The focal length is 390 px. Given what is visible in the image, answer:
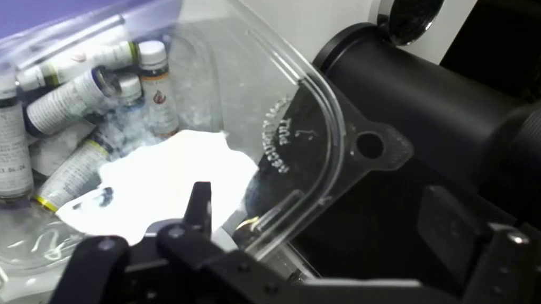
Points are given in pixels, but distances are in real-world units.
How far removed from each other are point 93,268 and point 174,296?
0.098 ft

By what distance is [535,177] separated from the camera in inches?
11.24

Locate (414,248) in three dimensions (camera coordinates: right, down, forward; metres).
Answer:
(0.130, 0.088, 0.362)

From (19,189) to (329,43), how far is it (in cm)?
31.4

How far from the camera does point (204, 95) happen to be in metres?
0.337

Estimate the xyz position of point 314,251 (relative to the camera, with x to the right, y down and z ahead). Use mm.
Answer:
(50, 113, 444)

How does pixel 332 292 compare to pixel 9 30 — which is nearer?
pixel 332 292

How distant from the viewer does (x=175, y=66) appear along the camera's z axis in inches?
12.23

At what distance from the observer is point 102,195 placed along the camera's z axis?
0.918 feet

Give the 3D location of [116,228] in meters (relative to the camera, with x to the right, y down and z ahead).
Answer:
(-0.111, 0.055, 0.274)

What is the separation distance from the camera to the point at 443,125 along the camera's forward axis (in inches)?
13.53

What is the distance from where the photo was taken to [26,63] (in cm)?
23.2

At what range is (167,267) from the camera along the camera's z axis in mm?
110

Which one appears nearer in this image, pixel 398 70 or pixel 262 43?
pixel 262 43

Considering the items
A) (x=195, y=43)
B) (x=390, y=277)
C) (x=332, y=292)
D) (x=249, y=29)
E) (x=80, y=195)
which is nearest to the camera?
(x=332, y=292)

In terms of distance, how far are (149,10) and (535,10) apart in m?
1.903

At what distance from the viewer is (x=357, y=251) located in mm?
404

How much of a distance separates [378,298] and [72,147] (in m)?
0.247

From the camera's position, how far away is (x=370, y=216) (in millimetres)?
387

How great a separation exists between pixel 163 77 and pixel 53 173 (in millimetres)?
105

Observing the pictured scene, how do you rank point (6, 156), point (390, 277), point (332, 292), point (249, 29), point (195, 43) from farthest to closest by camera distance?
point (390, 277), point (249, 29), point (195, 43), point (6, 156), point (332, 292)

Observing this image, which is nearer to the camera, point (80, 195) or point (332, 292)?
point (332, 292)

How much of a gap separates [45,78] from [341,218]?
0.298 m
